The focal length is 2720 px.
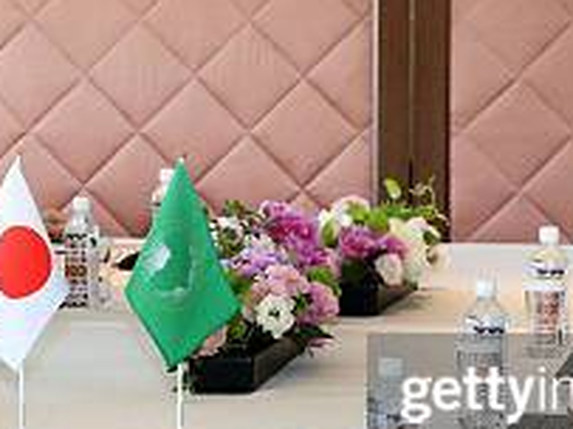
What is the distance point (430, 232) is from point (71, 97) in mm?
2396

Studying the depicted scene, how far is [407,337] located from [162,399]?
0.91 m

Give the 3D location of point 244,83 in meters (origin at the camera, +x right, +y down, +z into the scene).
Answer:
(-0.13, -0.40, 8.26)

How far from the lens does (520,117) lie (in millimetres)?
8138

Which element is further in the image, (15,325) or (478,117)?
(478,117)

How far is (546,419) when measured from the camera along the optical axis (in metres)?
4.11

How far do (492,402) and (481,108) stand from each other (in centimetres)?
390

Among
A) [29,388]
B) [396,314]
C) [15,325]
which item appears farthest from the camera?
[396,314]

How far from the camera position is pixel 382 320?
18.4 ft

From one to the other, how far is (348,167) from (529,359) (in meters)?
3.31

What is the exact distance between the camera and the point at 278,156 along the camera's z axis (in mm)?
8288

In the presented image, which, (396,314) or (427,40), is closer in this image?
(396,314)

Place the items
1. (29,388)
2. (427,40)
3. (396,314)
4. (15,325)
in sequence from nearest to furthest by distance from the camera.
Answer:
(15,325)
(29,388)
(396,314)
(427,40)

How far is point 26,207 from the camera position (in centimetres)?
394

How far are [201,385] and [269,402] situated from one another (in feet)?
0.55

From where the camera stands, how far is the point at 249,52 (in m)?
8.24

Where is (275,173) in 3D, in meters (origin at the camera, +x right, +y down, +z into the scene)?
(-0.03, -0.12, 8.29)

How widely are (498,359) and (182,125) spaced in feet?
12.2

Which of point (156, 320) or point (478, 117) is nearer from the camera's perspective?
point (156, 320)

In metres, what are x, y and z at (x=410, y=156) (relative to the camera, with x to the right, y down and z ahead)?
(0.37, -0.17, 8.21)

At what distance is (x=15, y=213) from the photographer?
393 cm

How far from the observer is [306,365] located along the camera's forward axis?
16.1ft

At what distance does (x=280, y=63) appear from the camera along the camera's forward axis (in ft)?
27.1
